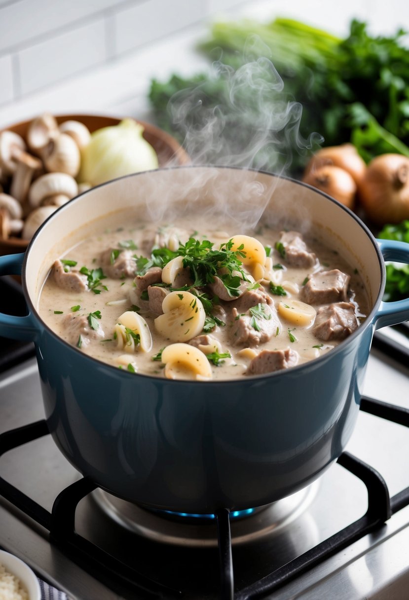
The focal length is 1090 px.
[request] Find the true width of the yellow onion @ (116, 153). Report lengths in cm. No need to be exact. Return JSON.
[reply] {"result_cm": 7}
[request] What's the overall length of the pot rim @ (231, 380)? Report lengths in cm. No need to be exact. Return JSON.
[reply] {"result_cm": 24}
[request] how long the sliced mushroom @ (24, 175) is? Report lengths in cm. No need to be exact. Return JSON.
[reply] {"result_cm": 5}
[request] how long is the mushroom cap @ (52, 187)
Report lengths in cm. No need to be exact. Return JSON.
[reply] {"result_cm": 5}
